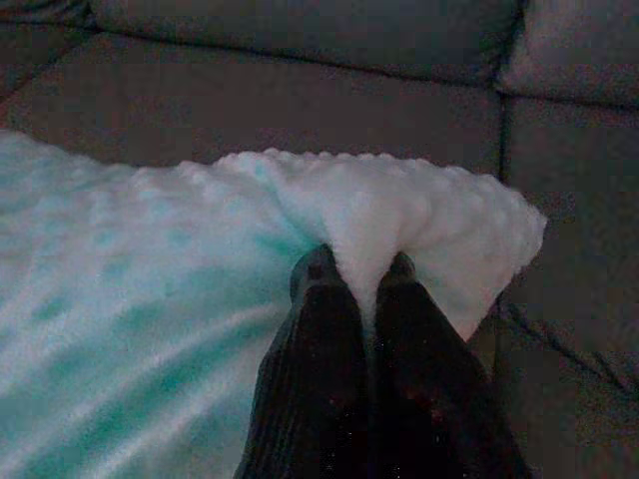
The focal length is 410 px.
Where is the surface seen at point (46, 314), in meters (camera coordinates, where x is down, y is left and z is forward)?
(0.018, 0.063, 0.092)

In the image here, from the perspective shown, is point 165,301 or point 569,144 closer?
point 165,301

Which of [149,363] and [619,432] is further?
[619,432]

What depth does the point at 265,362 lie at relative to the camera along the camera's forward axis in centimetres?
6.4

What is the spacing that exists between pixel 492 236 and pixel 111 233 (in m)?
0.12

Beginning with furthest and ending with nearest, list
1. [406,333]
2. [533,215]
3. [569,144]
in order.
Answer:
[569,144], [533,215], [406,333]

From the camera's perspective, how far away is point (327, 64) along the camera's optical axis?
1.389ft

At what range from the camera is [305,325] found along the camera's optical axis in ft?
0.22

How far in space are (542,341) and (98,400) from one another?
236 mm

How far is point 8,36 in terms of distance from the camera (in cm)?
45.4

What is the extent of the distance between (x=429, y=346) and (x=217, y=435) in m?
0.04

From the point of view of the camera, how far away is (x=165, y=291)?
94 millimetres

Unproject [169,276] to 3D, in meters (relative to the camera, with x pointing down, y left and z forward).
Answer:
(0.010, 0.036, 0.097)

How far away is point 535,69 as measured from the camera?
0.38m

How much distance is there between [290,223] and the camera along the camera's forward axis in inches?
3.96

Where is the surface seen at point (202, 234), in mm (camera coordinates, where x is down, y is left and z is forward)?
(0, 31, 106)

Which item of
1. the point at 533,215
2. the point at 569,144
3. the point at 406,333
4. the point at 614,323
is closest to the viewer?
the point at 406,333

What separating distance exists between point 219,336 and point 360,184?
47mm

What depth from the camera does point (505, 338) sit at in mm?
234

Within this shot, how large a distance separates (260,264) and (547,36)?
400 mm

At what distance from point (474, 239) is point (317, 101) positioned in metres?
0.27

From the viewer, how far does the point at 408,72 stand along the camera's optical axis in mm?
410

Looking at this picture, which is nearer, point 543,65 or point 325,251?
point 325,251
